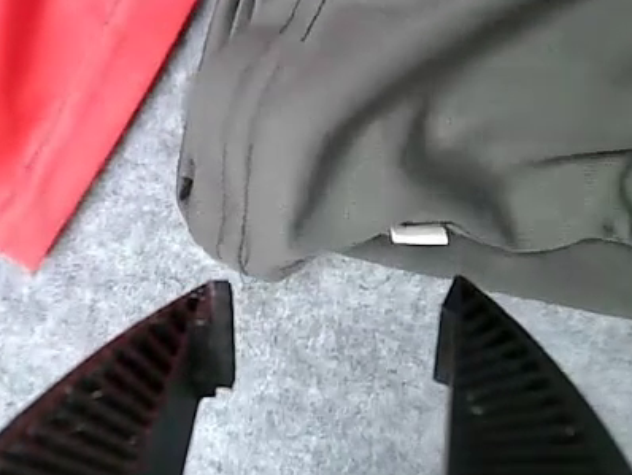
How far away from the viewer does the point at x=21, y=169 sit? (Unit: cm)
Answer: Roughly 19.4 centimeters.
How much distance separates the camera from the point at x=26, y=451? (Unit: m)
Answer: It's roughly 0.087 meters from the lens.
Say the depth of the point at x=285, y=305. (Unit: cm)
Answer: The point at x=285, y=305 sits about 23.1 centimeters away.
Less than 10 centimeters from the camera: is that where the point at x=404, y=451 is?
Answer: No.
